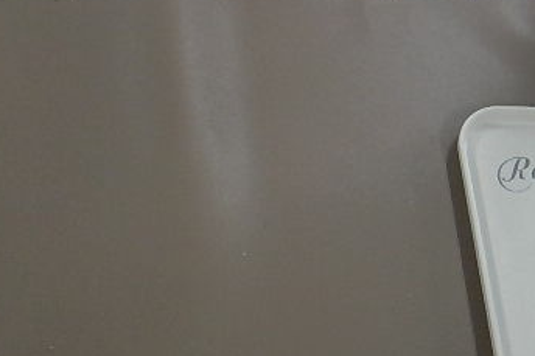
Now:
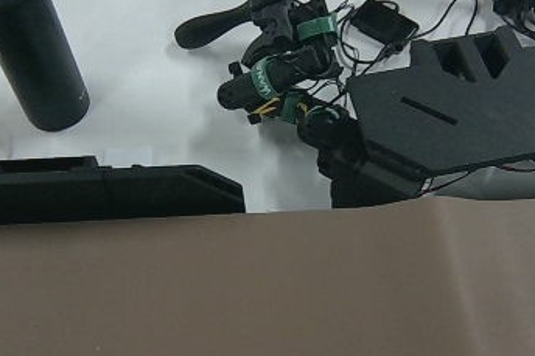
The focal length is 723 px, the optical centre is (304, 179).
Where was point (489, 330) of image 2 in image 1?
[208, 123]
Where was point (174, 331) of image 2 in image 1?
out of view
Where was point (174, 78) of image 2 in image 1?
out of view
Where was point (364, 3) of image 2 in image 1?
out of view
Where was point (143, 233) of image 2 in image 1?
out of view
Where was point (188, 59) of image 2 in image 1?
out of view
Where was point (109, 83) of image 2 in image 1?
out of view
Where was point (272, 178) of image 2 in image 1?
out of view
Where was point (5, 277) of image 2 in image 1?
out of view
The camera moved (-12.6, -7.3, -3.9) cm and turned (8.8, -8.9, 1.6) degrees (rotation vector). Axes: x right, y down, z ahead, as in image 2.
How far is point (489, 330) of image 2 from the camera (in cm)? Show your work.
In image 1: (208, 123)
Lens distortion: small
With the camera's turn undone = (208, 123) rotated by (-8.8, 8.9, -1.6) degrees = (321, 236)
Disparity in x = 321 − 489 = -168 px
Pixels from centre = 321 − 304 = 17 px
Depth = (focal length × move right − pixels from centre × move ahead) / disparity = (723 × (-12.6) − 17 × (-3.9)) / (-168) = (-9109.8 − (-66.3)) / (-168) = -9043.5 / (-168) = 53.8 cm
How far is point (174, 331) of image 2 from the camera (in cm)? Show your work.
In image 1: out of view, so can't triangulate
Estimated depth ≈ 54.3 cm
